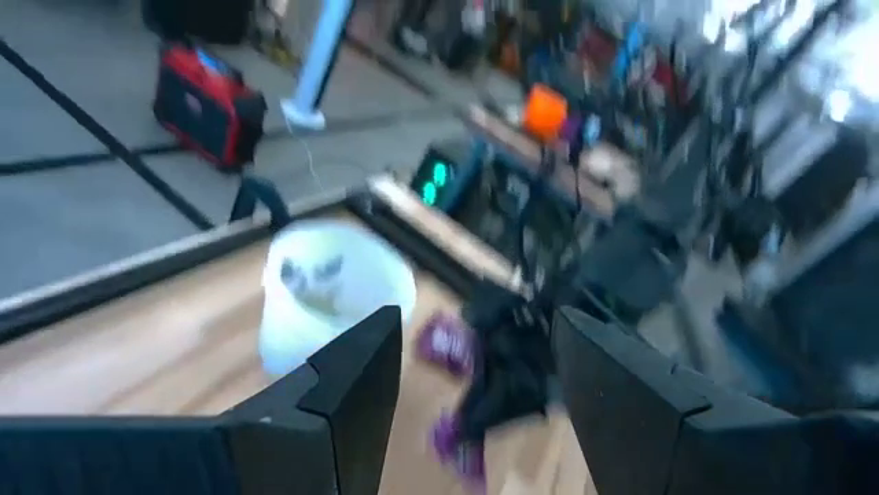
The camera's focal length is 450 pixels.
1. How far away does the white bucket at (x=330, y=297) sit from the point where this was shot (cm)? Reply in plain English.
I'd estimate 51.5 cm.
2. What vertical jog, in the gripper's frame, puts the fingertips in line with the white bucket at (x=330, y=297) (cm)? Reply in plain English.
Move 17.1 cm down.
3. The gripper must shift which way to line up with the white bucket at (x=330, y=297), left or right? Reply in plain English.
Easy: left.
